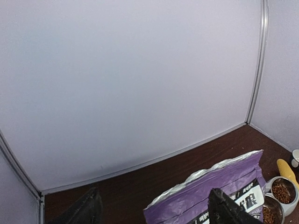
Pixel (150, 199) appears at a camera distance of 18.8 in.
The distance from the camera to pixel (234, 116) is 31.8 in.
A straight line from pixel (154, 47) to pixel (234, 116) would be 24.0 in long.
In camera coordinates, pixel (89, 16) has a depth of 13.5 in.
Pixel (136, 147) and pixel (67, 11) sit about 20.2 in from each other.
Checking pixel (142, 196) against pixel (67, 11), the one with less depth is pixel (67, 11).
